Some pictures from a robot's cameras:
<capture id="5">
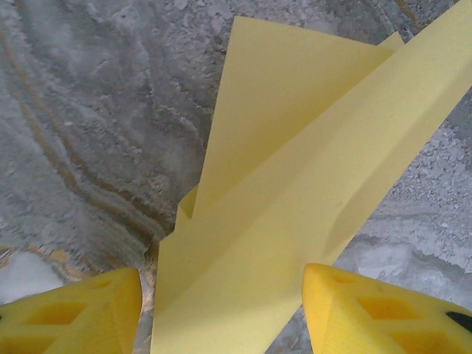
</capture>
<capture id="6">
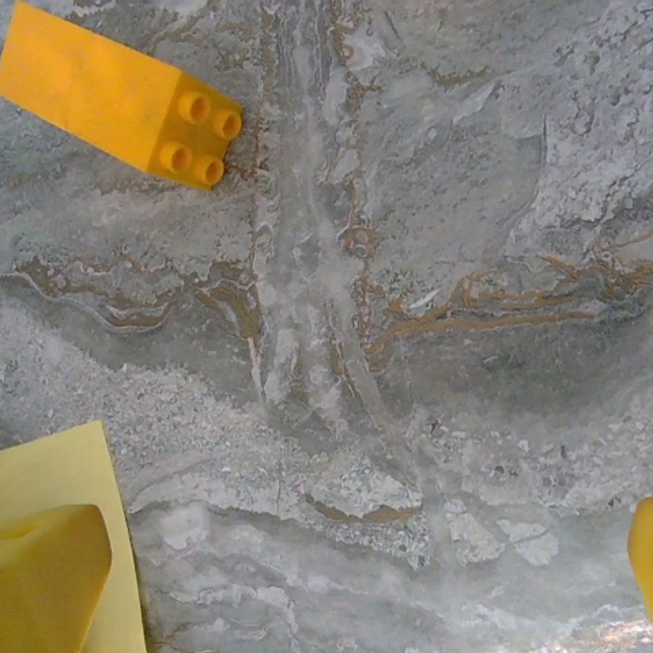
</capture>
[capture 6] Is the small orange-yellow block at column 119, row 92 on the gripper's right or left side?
left
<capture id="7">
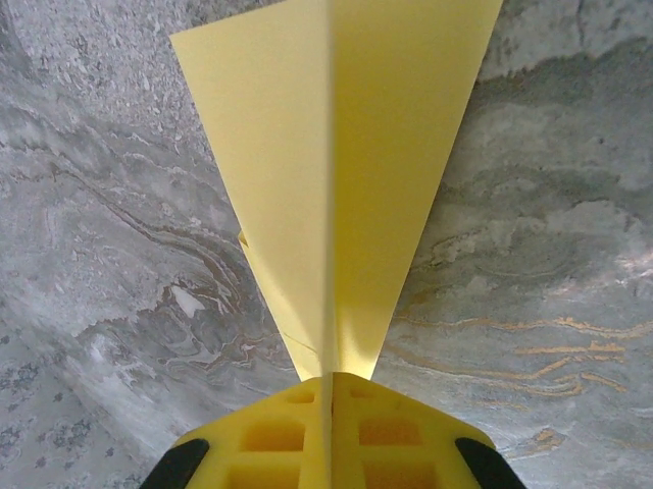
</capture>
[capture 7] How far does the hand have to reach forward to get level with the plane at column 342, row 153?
2 cm
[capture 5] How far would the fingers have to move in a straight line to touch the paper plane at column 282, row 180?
4 cm
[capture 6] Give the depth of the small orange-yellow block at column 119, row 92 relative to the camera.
16 cm
